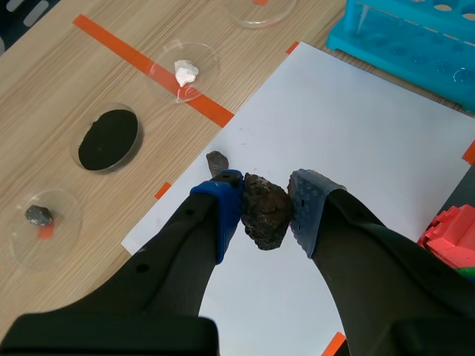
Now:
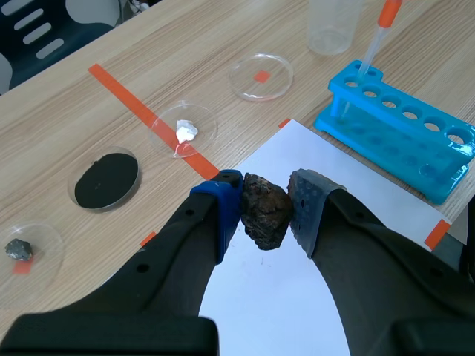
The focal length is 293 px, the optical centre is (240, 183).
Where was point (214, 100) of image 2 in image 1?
[211, 34]
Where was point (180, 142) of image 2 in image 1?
[181, 85]
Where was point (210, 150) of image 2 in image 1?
[214, 90]
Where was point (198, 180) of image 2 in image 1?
[206, 123]
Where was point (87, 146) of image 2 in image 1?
[87, 104]
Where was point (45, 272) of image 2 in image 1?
[68, 234]
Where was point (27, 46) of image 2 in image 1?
[12, 14]
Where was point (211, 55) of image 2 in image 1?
out of view
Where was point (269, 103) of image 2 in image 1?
[273, 27]
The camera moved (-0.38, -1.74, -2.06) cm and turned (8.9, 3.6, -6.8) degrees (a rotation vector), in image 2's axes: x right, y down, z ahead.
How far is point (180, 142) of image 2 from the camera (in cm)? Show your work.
In image 1: (181, 85)
Lens distortion: small
With the camera's turn undone = (181, 85) rotated by (-8.9, -3.6, 6.8) degrees = (174, 125)
Shift in y = 125 - 142 = -17 px
Pixels from centre = 125 - 183 = -58 px
Depth = (focal length * move down - pixels from centre * move ahead) / shift = (293 * (-1.74) - (-58) * (-2.06)) / (-17) = (-509.82 - 119.48) / (-17) = -629.3 / (-17) = 37.0 cm
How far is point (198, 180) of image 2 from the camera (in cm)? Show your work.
In image 1: (206, 123)
Lens distortion: small
With the camera's turn undone = (206, 123) rotated by (-8.9, -3.6, 6.8) degrees = (193, 164)
Shift in y = 164 - 180 = -16 px
Pixels from centre = 164 - 183 = -19 px
Depth = (focal length * move down - pixels from centre * move ahead) / shift = (293 * (-1.74) - (-19) * (-2.06)) / (-16) = (-509.82 - 39.14) / (-16) = -548.96 / (-16) = 34.3 cm
